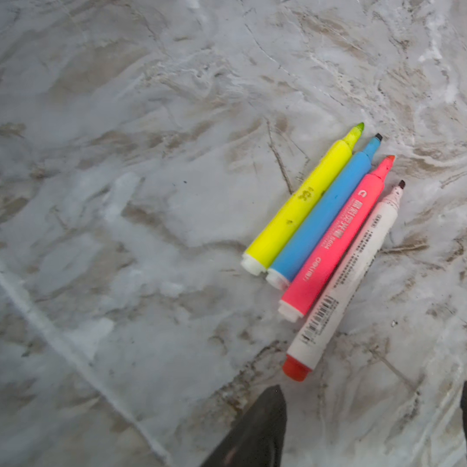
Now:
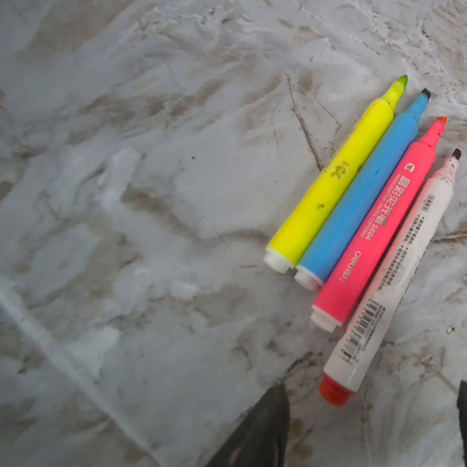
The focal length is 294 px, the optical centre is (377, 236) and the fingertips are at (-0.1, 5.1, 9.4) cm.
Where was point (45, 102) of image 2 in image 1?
[60, 134]
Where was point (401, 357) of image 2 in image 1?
[352, 345]
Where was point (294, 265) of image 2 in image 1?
[265, 268]
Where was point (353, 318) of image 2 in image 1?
[312, 310]
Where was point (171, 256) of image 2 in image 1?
[162, 260]
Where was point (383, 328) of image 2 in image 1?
[337, 319]
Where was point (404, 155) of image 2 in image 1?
[359, 184]
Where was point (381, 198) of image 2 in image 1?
[339, 216]
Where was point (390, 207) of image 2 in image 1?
[346, 223]
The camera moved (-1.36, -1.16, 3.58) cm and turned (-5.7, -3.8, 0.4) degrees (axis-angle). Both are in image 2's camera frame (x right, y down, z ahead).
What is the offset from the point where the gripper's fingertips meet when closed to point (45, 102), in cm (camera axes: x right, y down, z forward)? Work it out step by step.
Match in image 1: (60, 134)
Lens distortion: small
Corrected for the turn = (60, 134) rotated by (5.7, 3.8, -0.4) degrees = (88, 110)
Disparity in x = 88 - 45 = 43 px
Pixels from centre = 88 - 377 = -289 px
Depth = (focal length × move right - pixels from centre × move ahead) / disparity = (294 × (-1.36) - (-289) × 3.58) / 43 = (-399.84 - (-1034.62)) / 43 = 634.78 / 43 = 14.8 cm
Right of the camera ≈ -16.7 cm
Down from the camera ≈ -6.3 cm
From the fingertips = (right, down, depth) - fingertips = (-16.7, -6.3, 14.8) - (-0.1, 5.1, 9.4) = (-16.6, -11.4, 5.4) cm
Is that point where the fingertips would close? no
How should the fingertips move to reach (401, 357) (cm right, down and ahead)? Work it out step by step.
Match in image 1: (352, 345)
Lens distortion: small
Corrected for the turn = (352, 345) rotated by (5.7, 3.8, -0.4) degrees = (373, 313)
Disparity in y = 313 - 357 = -44 px
Pixels from centre = 313 - 236 = 77 px
Depth = (focal length × move down - pixels from centre × move ahead) / disparity = (294 × (-1.16) - 77 × 3.58) / (-44) = (-341.04 - 275.66) / (-44) = -616.7 / (-44) = 14.0 cm
Right of the camera ≈ 1.1 cm
Down from the camera ≈ 5.4 cm
From the fingertips = (right, down, depth) - fingertips = (1.1, 5.4, 14.0) - (-0.1, 5.1, 9.4) = (1.2, 0.3, 4.6) cm
Is that point where the fingertips would close? no
